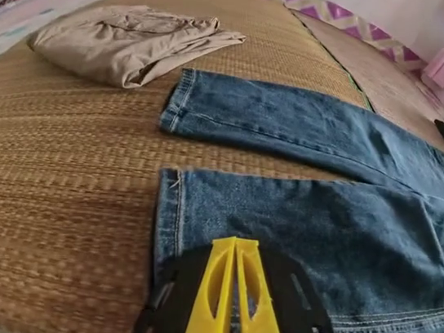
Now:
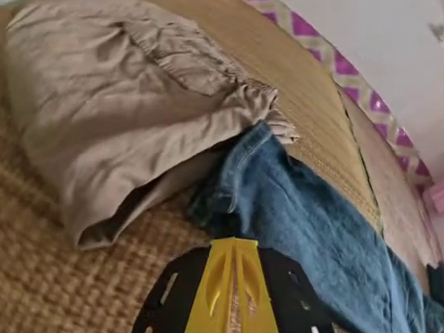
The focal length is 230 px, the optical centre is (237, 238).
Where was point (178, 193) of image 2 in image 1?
[170, 71]
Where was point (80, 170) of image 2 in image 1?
[116, 59]
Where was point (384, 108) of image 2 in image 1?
[345, 12]
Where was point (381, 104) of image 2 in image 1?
[340, 10]
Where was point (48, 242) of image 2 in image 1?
[106, 98]
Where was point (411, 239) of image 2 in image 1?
[409, 103]
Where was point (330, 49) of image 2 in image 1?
out of view
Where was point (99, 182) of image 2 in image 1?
[126, 60]
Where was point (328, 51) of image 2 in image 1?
out of view
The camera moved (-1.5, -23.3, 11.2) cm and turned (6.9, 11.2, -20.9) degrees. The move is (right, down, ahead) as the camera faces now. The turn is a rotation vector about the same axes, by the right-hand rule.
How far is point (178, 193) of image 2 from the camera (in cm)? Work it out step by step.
Match in image 1: (170, 71)
Lens distortion: too large to triangulate
Depth ≈ 22.2 cm
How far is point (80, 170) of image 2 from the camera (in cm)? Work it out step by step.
Match in image 1: (116, 59)
Lens distortion: too large to triangulate
Depth ≈ 13.0 cm
